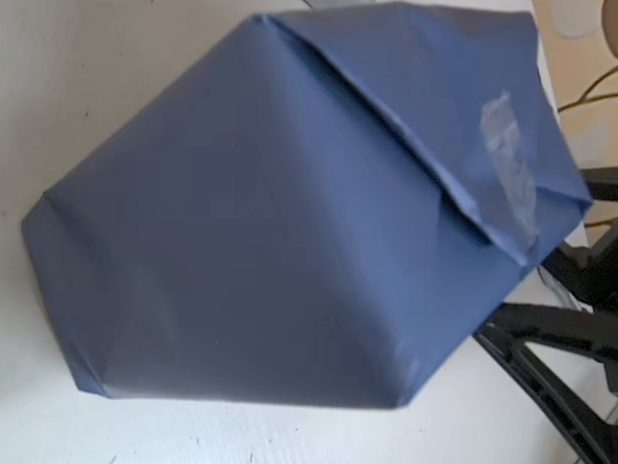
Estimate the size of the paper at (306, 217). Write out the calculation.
True size ~ 18.5 cm
Endpoints: (43, 304), (561, 134)
Apparent size = sqrt((561 - 43)**2 + (304 - 134)**2) = 545 px
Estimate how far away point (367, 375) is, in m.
0.09
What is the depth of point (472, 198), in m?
0.12
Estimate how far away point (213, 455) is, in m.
0.23
